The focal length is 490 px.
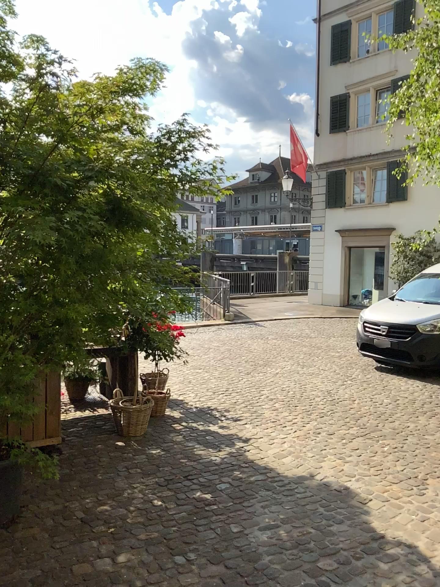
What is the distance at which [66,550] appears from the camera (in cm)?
264

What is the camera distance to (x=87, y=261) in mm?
2986

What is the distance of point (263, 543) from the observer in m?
2.73

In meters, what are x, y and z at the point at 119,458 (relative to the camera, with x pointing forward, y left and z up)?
(3.97, 0.83, -1.36)

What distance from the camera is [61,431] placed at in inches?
184

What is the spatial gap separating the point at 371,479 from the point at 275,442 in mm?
1001

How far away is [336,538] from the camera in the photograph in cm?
279

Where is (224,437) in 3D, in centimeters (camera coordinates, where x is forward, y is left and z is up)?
(450, -3, -135)

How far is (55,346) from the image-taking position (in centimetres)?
311

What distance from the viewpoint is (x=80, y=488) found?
3398mm

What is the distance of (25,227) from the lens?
2389 millimetres

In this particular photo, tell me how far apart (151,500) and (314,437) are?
1786 mm

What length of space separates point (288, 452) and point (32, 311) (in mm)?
2450

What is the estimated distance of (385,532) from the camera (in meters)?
2.88

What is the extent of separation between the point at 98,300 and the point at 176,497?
4.69ft

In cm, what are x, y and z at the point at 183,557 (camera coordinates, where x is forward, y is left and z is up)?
(259, 20, -141)
